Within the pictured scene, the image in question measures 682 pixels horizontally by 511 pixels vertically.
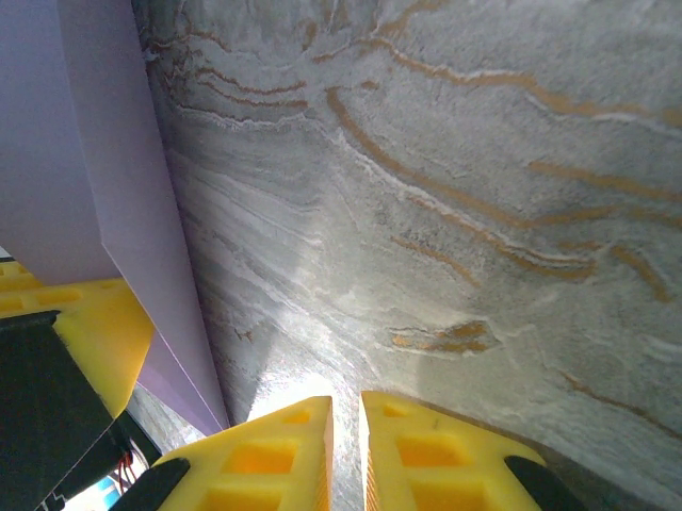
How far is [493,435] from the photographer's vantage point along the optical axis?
0.232 ft

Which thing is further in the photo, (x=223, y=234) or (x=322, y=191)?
(x=223, y=234)

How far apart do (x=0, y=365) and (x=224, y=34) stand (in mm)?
91

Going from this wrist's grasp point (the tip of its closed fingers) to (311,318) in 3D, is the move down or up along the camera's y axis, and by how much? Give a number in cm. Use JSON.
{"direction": "up", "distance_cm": 1.9}

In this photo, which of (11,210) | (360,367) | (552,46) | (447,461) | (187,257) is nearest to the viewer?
(552,46)

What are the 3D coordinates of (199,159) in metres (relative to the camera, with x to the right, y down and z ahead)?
(-0.042, -0.028, 0.121)

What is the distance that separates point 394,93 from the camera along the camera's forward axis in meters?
0.067

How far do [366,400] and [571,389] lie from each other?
0.039 metres

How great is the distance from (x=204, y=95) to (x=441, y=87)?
7.2 cm

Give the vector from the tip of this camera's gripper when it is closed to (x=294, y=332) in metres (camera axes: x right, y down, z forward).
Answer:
(-0.014, -0.014, 0.022)

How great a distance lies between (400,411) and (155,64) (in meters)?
0.118

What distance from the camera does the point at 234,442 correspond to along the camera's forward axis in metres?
0.071

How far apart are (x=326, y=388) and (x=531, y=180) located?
0.258 ft

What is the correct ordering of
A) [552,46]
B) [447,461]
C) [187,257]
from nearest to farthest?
1. [552,46]
2. [447,461]
3. [187,257]

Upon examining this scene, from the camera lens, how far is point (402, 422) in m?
0.075

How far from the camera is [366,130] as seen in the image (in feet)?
0.242

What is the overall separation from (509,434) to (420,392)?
0.019 meters

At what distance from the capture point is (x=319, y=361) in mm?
111

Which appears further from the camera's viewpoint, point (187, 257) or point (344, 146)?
point (187, 257)

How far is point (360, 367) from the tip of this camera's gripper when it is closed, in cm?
1.1

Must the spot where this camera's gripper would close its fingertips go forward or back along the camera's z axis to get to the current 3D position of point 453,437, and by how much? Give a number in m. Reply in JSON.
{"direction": "back", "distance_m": 0.023}

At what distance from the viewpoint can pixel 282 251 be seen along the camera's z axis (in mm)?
106

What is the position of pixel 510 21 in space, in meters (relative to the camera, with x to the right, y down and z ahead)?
(0.021, -0.029, 0.052)

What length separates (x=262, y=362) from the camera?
0.136m

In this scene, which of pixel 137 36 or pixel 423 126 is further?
pixel 137 36

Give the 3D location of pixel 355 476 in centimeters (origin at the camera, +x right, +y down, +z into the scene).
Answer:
(0.4, 6.3, 11.7)

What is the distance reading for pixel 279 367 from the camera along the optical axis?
129 mm
